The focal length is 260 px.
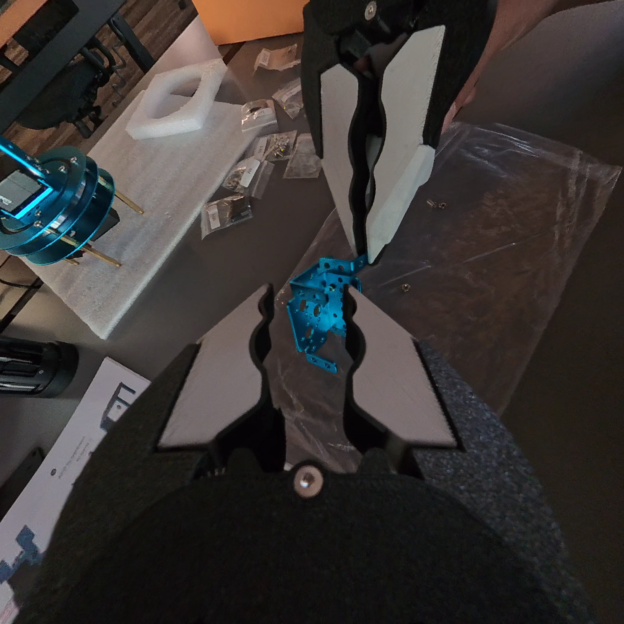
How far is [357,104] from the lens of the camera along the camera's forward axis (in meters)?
0.133

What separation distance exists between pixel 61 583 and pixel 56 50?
127.2 cm

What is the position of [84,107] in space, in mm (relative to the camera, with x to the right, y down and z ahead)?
(-1298, -1166, 1495)

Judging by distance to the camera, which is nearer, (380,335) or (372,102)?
(380,335)

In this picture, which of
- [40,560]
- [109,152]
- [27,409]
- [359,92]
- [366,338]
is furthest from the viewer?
[109,152]

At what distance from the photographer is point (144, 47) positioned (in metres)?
1.094

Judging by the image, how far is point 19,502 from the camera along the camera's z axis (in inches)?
8.90

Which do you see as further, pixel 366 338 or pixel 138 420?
pixel 366 338

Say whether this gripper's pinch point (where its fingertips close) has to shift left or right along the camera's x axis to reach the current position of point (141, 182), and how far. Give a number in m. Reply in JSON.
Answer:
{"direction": "left", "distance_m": 0.218}

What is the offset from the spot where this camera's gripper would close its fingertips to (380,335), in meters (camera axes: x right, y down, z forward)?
(0.025, 0.023, -0.056)

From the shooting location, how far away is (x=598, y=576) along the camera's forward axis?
0.123 m

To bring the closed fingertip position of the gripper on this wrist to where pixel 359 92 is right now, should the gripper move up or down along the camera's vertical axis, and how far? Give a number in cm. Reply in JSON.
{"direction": "up", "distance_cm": 9.5}

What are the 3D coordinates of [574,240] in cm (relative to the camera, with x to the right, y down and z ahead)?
(17.3, -4.7, 17.2)

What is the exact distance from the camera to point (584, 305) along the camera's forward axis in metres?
0.160

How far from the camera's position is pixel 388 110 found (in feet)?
0.408

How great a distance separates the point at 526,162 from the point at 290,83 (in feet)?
0.907

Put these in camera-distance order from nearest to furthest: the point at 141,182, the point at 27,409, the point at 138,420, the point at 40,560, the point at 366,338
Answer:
the point at 138,420, the point at 366,338, the point at 40,560, the point at 27,409, the point at 141,182

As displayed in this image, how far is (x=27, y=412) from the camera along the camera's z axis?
263 millimetres

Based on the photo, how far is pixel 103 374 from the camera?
25.1 centimetres

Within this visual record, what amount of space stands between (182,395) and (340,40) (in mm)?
180

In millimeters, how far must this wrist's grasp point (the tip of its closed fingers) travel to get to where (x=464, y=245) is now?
124

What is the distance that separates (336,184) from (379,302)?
0.088 metres

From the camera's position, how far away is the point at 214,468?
6.4 cm

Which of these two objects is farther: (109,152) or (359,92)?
(109,152)

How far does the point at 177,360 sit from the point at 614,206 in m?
0.271

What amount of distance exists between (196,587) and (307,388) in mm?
154

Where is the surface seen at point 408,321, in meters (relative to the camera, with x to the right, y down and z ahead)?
(0.069, 0.007, 0.187)
